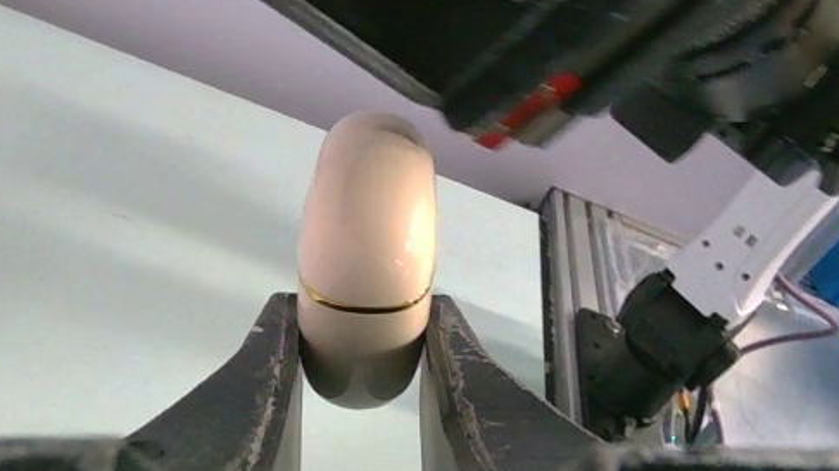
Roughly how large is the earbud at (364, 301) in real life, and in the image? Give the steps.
Actual span ≈ 4.9 cm
Endpoints: (361, 408), (371, 115)
Span in pixels = √((371 − 361)² + (408 − 115)²) = 293 px
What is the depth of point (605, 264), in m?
0.813
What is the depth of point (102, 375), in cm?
49.9
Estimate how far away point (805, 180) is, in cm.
46.8
